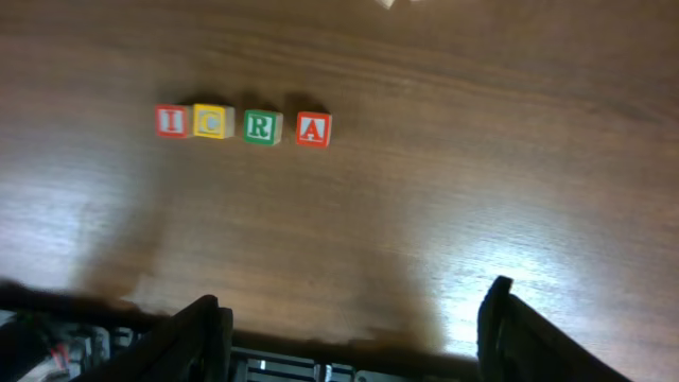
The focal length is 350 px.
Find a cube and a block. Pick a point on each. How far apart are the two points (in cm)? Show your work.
Cube: at (213, 117), depth: about 33.0 cm
Block: at (262, 121), depth: about 32.7 cm
Offset in the image plane: about 4.8 cm
Depth offset = 33.0 - 32.7 = 0.3 cm
Distance = sqrt(offset in the image plane^2 + depth offset^2) = sqrt(4.8^2 + 0.3^2) = 4.8 cm
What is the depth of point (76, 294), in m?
0.431
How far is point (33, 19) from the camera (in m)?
0.347
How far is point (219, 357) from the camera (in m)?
0.091
